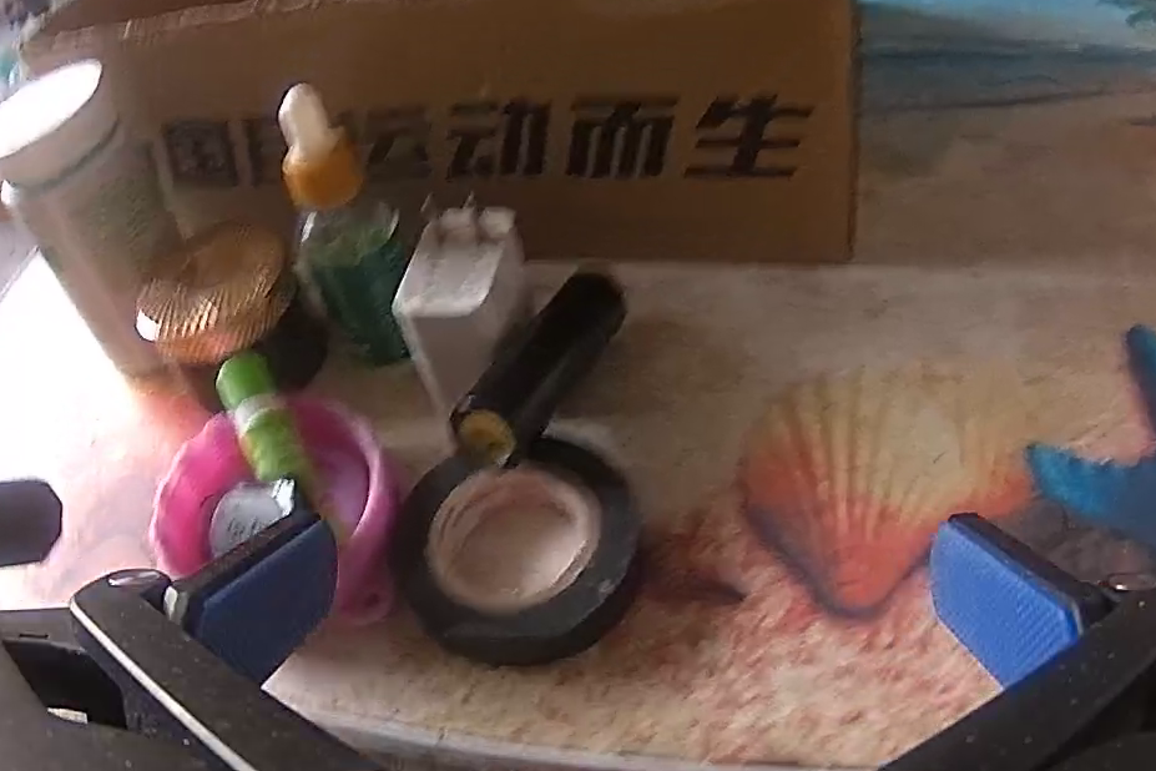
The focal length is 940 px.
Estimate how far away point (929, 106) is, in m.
0.391
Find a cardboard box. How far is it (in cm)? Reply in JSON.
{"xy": [580, 18], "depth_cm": 26.1}
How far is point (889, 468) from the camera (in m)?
0.268
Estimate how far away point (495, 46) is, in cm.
27.3
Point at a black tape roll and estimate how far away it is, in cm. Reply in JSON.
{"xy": [539, 631], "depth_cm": 22.8}
